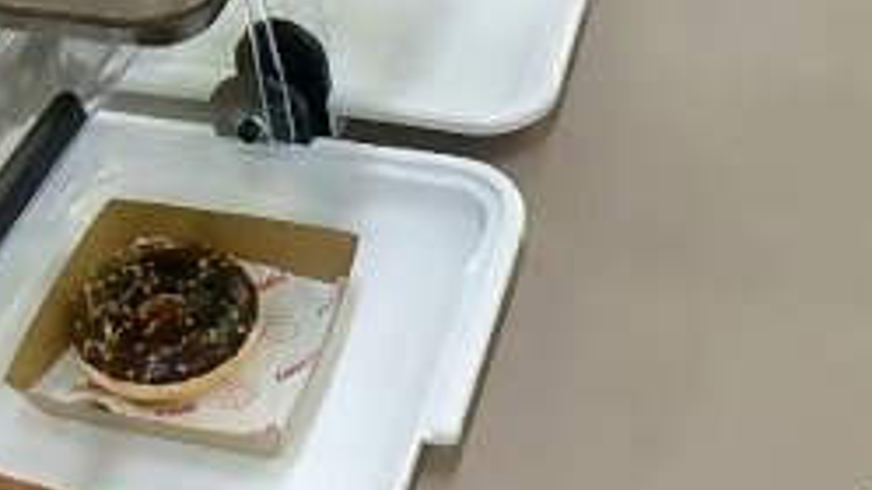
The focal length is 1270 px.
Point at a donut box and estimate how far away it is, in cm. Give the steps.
Position in the image: (302, 267)
Endpoints: (48, 294), (326, 349)
Size in pixels = sqrt((326 - 48)^2 + (349 - 294)^2) = 283 px
True size ≈ 14.4 cm
Depth = focal length * true size / size in pixels = 1270 * 14.4 / 283 = 64.6 cm
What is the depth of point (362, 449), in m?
0.569
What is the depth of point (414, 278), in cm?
64.4
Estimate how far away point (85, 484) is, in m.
0.550
